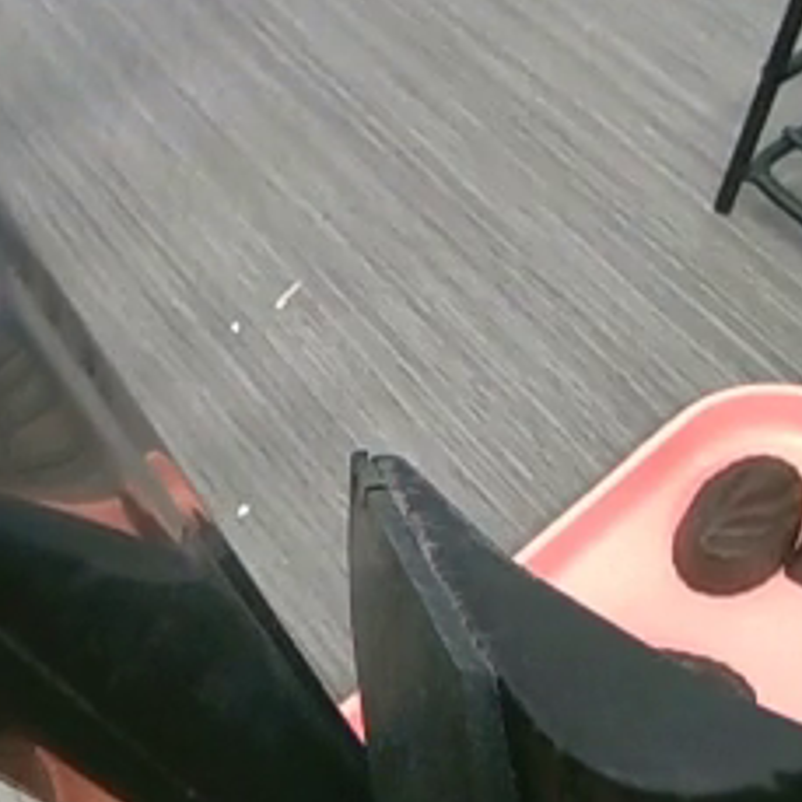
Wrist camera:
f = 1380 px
- Determine the physical width of the chocolate @ [737, 534]. Give it in cm.
- About 2.3 centimetres
- How long would the chocolate @ [737, 534] be if I held it up to a ruler in cm?
- About 3.7 centimetres
- What distance is the chocolate @ [737, 534] from the camera at in cm?
- About 30.6 centimetres
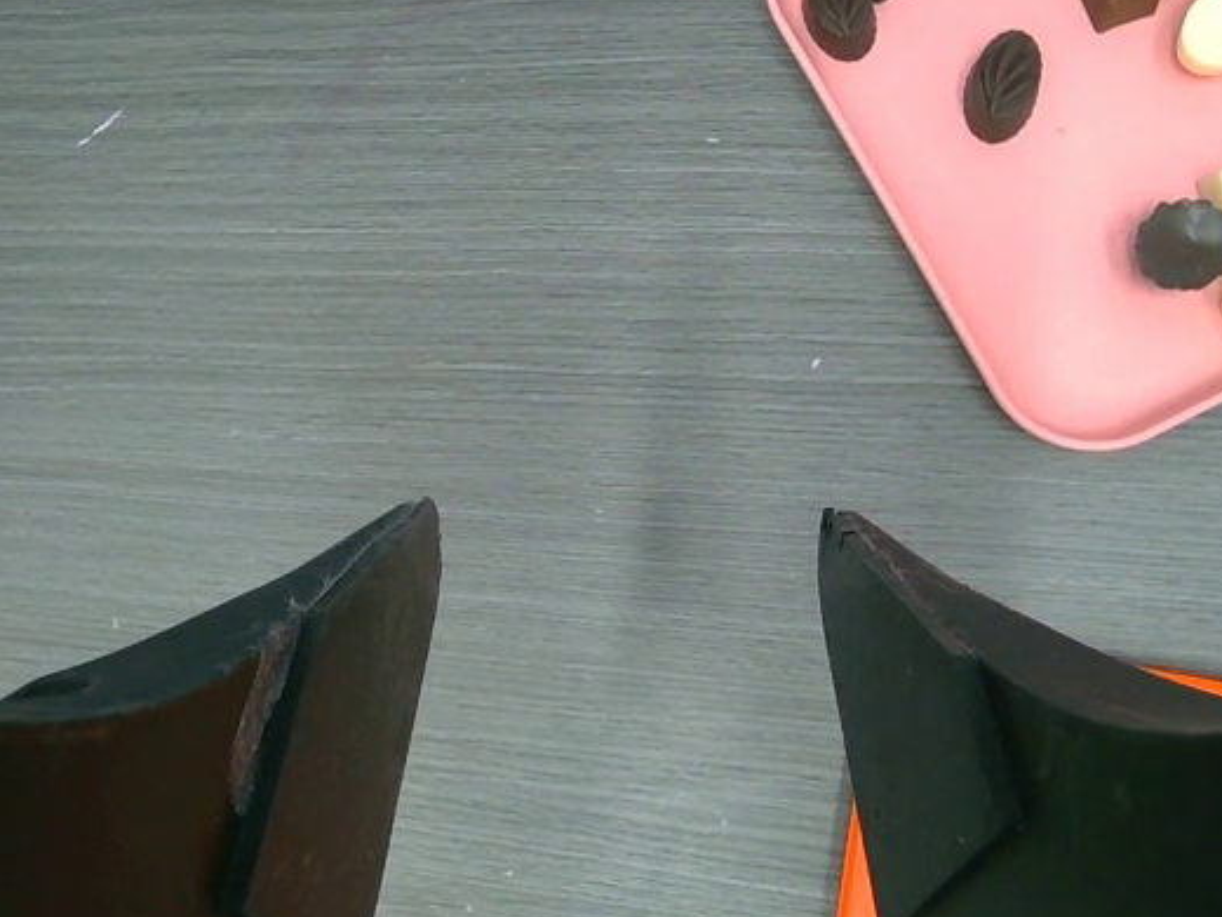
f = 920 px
- Determine the physical width of the dark ridged chocolate @ [1004, 78]. Give it in cm.
- About 2.4 centimetres
- How long would the dark ridged chocolate @ [1004, 78] be if I held it up to a ruler in cm?
- About 3.6 centimetres
- What distance is the pink tray from the camera at in cm?
- About 30.3 centimetres
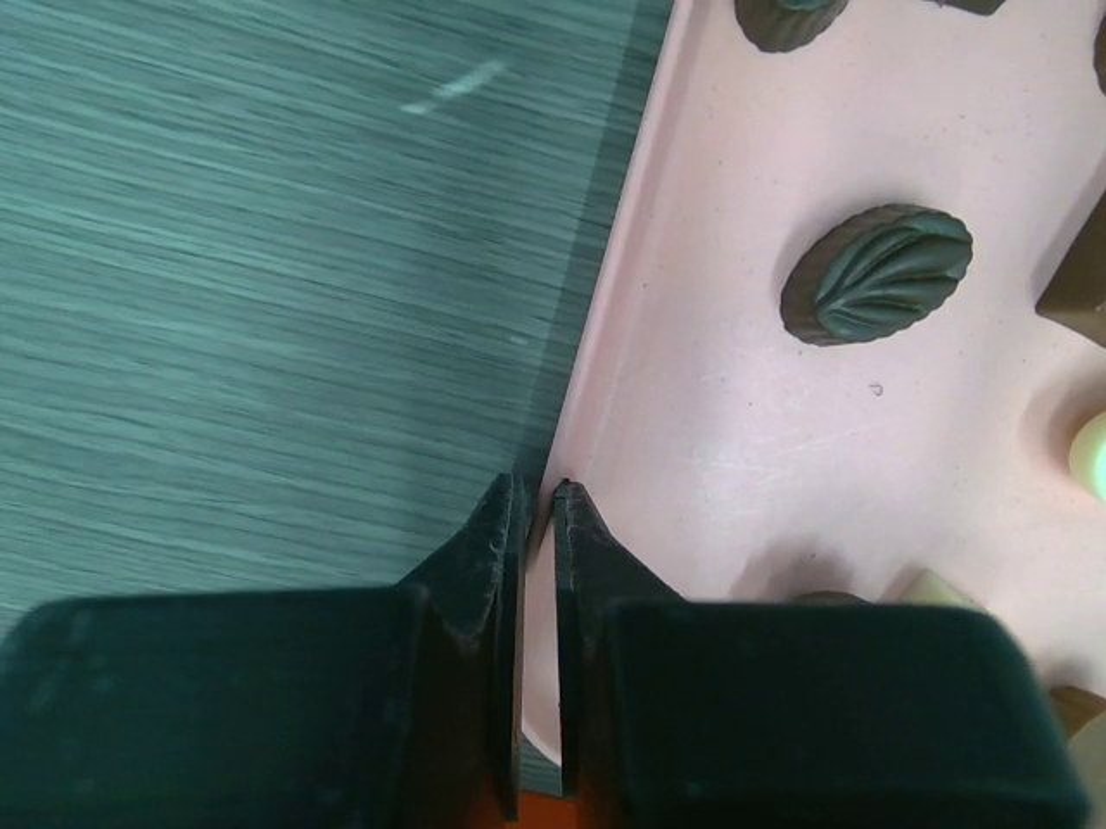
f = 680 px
- What distance is the chocolate @ [889, 266] from the camera at in cm?
- About 13.3 centimetres
